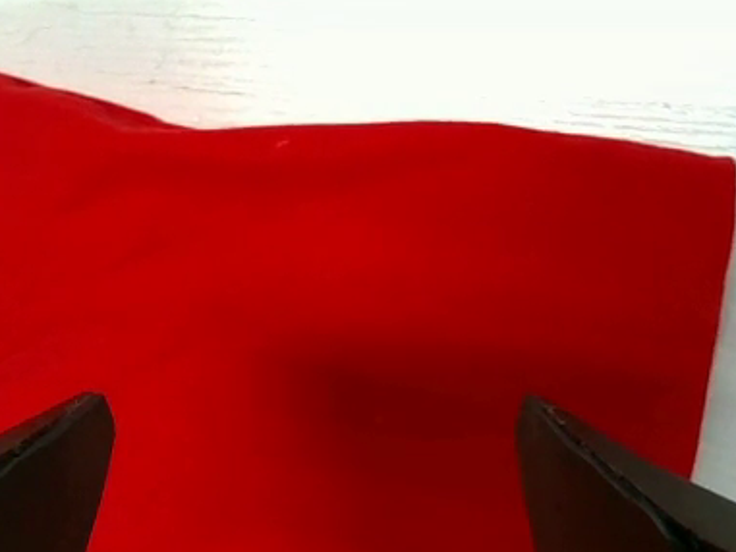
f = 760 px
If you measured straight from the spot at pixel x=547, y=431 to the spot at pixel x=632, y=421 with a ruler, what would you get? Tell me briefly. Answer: I get 77 mm.
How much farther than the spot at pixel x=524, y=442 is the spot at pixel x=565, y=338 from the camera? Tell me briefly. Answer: Roughly 49 mm farther from the camera.
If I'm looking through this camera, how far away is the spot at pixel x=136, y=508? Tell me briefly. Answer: It's roughly 238 mm from the lens.
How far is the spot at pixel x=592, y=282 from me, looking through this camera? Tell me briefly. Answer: I'd say 194 mm.
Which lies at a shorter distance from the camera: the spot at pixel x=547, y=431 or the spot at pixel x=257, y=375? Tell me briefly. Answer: the spot at pixel x=547, y=431
